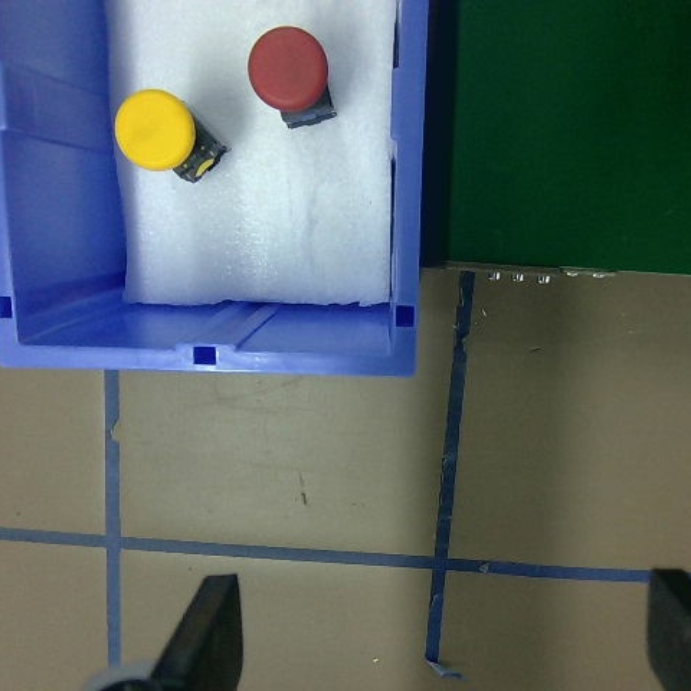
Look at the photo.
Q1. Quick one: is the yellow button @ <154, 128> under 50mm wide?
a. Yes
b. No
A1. a. Yes

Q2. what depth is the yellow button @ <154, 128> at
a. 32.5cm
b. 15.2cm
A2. a. 32.5cm

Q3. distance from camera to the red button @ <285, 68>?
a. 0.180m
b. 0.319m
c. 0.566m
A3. b. 0.319m

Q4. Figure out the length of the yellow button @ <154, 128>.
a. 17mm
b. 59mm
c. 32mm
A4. b. 59mm

